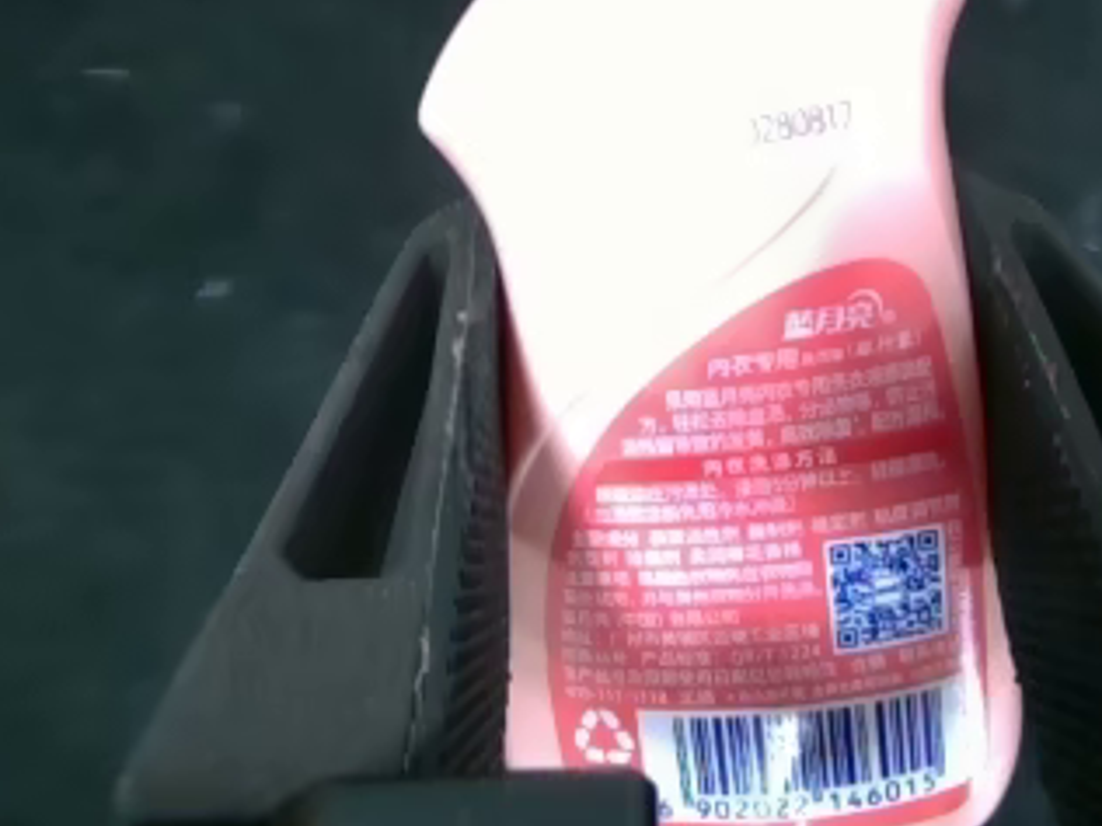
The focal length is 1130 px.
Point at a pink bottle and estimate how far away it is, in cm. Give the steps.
Pixel: (678, 109)
Edge pixels: (502, 273), (957, 235)
Size in pixels = √((957 - 502)² + (273 - 235)²) = 457 px
True size ≈ 4.1 cm
Distance = focal length · true size / size in pixels = 1130 · 4.1 / 457 = 10.1 cm
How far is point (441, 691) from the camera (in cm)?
7.2
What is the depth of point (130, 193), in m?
0.185
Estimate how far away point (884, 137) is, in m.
0.097
